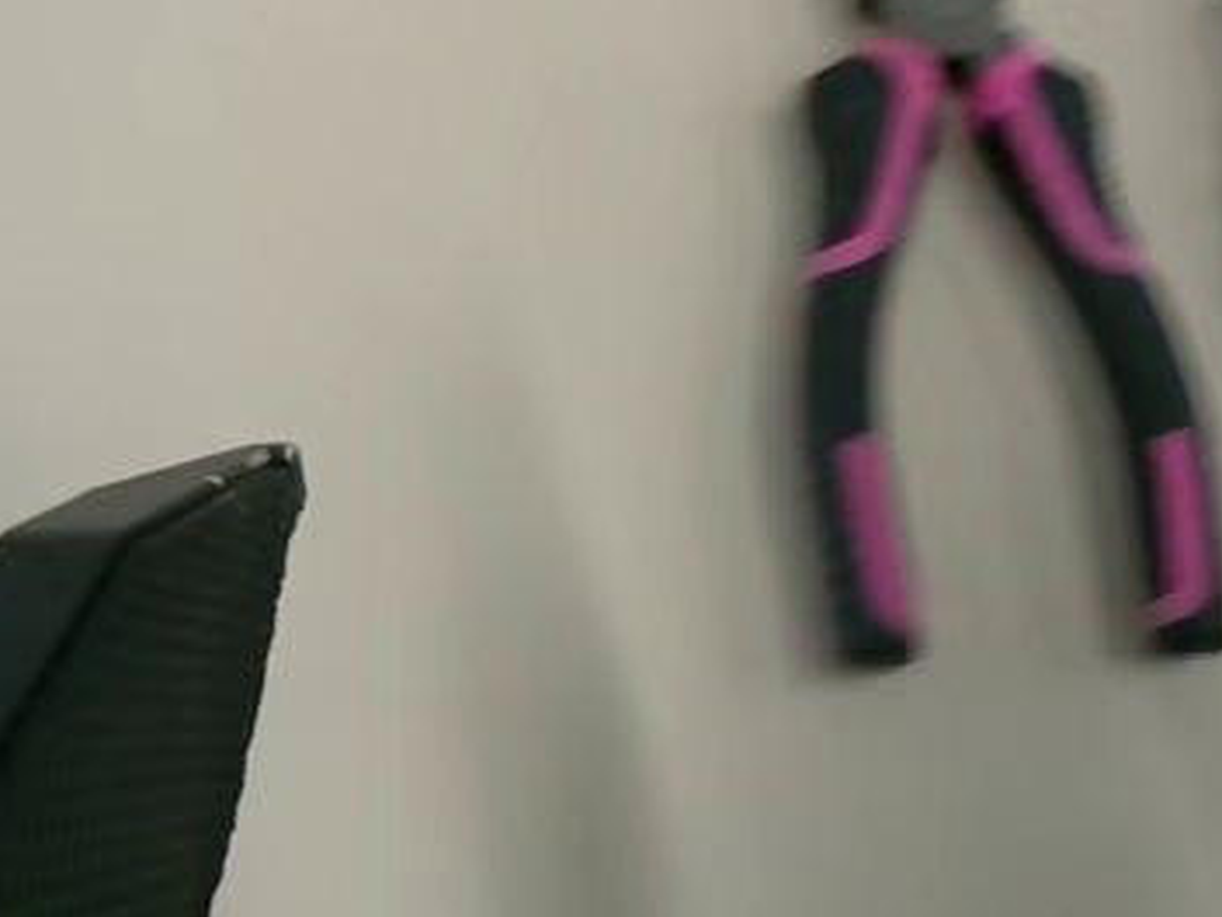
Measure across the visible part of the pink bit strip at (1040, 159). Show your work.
Physical size ≈ 3.8 cm
Opposite edges: (993, 67), (1097, 268)
Size in pixels = √((1097 − 993)² + (268 − 67)²) = 226 px
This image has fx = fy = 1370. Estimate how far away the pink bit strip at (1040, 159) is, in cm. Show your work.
Distance = focal length × physical size / size in pixels = 1370 × 3.8 / 226 = 23.0 cm
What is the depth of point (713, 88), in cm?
24.7
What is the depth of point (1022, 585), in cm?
21.6
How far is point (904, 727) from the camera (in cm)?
20.5
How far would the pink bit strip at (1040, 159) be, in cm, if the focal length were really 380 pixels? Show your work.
Distance = focal length × physical size / size in pixels = 380 × 3.8 / 226 = 6.4 cm
